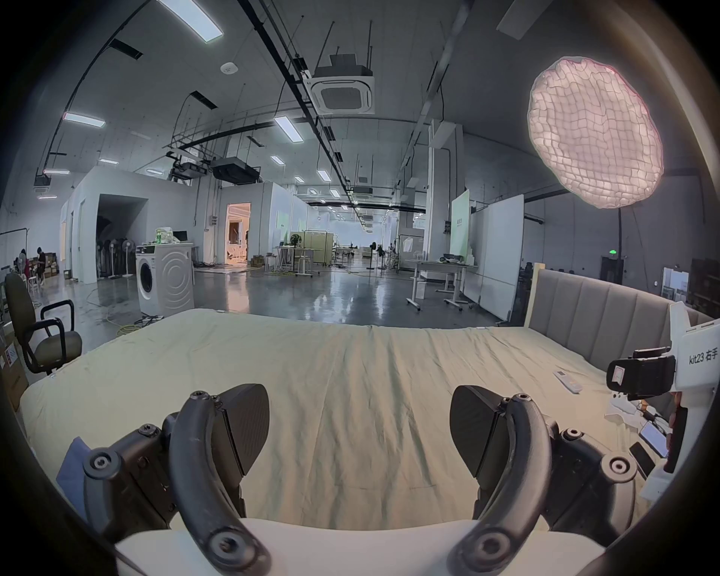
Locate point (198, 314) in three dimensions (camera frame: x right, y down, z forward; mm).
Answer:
(-857, 133, 918)

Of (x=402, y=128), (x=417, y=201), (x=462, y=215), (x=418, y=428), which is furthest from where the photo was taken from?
(x=417, y=201)

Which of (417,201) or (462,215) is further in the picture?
(417,201)

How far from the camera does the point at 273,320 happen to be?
0.98 m

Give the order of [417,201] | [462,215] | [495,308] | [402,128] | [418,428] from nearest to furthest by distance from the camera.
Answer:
1. [418,428]
2. [495,308]
3. [462,215]
4. [402,128]
5. [417,201]

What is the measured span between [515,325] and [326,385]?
285.4cm

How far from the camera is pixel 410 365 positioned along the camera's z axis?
25.74 inches

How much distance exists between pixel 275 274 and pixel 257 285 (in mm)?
1397

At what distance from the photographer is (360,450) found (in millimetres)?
325

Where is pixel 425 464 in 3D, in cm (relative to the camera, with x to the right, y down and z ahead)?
(11.8, 31.7, 28.9)

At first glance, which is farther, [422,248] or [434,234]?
[422,248]

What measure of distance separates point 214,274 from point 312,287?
123.00 inches

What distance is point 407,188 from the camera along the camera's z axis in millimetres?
6970

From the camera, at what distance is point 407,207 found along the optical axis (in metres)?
7.00

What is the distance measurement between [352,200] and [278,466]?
7795mm

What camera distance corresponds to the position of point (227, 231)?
640.1 centimetres

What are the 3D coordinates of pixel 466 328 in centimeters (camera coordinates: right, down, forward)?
(55.1, 20.6, 100.8)

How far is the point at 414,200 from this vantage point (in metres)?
7.04

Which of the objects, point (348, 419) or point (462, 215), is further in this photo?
point (462, 215)

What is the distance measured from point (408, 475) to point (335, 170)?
779.7cm

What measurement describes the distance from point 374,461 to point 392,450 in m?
0.04

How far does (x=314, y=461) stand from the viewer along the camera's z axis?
289 mm

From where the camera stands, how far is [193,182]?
541.2 centimetres
